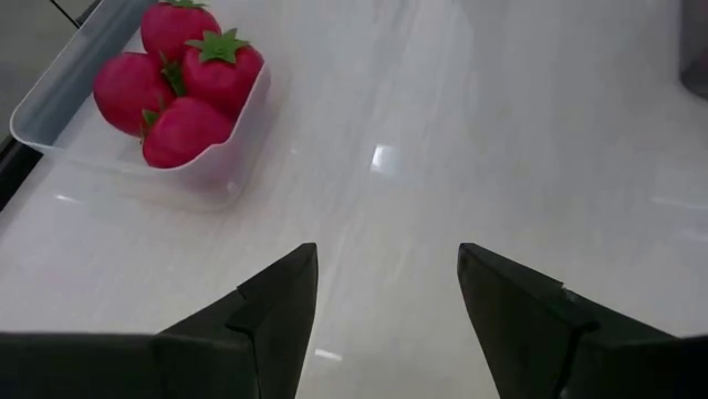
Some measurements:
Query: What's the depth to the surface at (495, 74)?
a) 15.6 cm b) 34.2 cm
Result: b
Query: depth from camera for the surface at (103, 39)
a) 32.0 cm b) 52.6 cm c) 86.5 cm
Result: a
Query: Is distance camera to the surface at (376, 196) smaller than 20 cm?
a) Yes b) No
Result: b
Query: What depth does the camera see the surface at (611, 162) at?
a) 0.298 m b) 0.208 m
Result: a
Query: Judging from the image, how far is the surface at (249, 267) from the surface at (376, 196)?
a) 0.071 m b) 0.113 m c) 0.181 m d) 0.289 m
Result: b
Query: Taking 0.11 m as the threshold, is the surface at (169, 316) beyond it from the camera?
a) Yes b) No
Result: a
